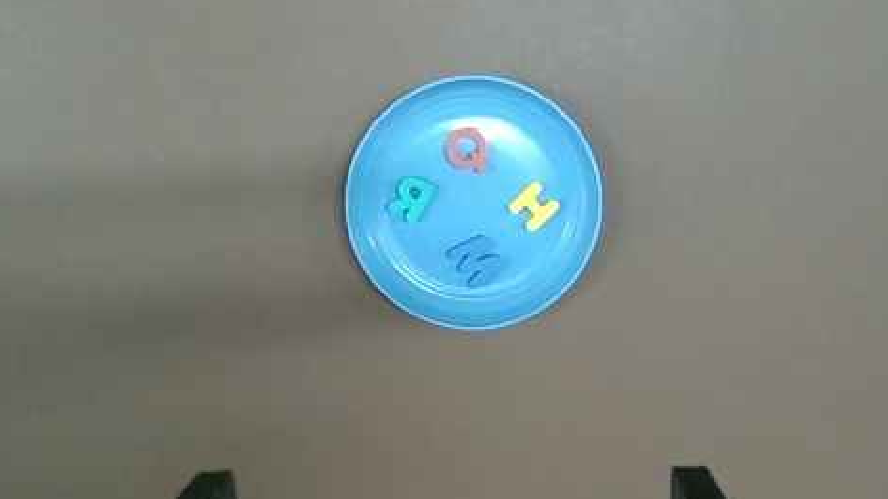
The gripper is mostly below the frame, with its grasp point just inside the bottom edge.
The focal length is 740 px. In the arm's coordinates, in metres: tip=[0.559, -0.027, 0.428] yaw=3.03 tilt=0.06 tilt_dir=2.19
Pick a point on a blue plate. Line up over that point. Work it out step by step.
Blue plate: at (472, 205)
Going straight down, the gripper lands at: (463, 198)
Error right in the picture ≈ 0.007 m
Error up in the picture ≈ -0.005 m
Picture right, in the arm's axes = (cos(yaw), sin(yaw)) = (cos(3.03), sin(3.03)) = (-0.994, 0.111)
Picture up, in the arm's axes = (-sin(yaw), cos(yaw)) = (-0.111, -0.994)
Move = error right * picture right + error up * picture up = 0.007 * (-0.994, 0.111) + (-0.005) * (-0.111, -0.994) = (-0.006, 0.006) m
Goal = tip + move = (0.559, -0.027) + (-0.006, 0.006) = (0.553, -0.021) m
Length of the move = sqrt((-0.006)^2 + 0.006^2) = 0.008 m
Lined up to begin with (within 0.02 m)? 0.008 < 0.02, so yes
